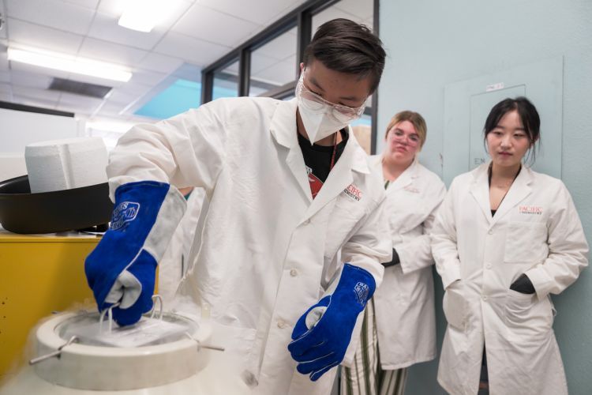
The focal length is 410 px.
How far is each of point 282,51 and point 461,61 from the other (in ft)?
8.06

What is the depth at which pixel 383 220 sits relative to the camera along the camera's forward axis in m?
1.15

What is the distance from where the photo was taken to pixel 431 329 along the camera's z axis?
206 cm

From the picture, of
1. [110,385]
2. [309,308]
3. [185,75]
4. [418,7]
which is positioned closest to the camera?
[110,385]

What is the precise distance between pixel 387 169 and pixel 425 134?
0.90 ft

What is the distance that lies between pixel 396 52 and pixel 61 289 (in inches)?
89.5

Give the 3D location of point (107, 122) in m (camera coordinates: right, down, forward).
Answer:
(-3.68, -1.46, 8.01)

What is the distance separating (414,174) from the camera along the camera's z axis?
2.15m

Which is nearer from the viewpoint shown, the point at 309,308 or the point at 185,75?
the point at 309,308

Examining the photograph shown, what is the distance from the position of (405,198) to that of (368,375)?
880 mm

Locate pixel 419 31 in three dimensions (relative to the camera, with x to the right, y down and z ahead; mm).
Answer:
(712, -958, 2359)

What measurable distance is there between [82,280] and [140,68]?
16.0 ft

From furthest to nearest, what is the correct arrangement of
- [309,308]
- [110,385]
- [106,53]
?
[106,53]
[309,308]
[110,385]

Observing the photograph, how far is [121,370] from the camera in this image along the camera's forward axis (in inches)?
17.8

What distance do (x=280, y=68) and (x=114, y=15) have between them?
1.76 m

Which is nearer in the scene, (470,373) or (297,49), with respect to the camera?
(470,373)

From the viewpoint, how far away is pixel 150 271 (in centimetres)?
58

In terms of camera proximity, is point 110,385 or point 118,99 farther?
point 118,99

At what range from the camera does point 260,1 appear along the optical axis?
3.35 meters

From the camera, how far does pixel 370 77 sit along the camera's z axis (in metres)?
0.92

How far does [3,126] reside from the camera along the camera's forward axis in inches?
88.6

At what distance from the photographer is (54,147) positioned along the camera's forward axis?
2.69 feet

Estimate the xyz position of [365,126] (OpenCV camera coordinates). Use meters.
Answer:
(0.50, -0.51, 2.94)
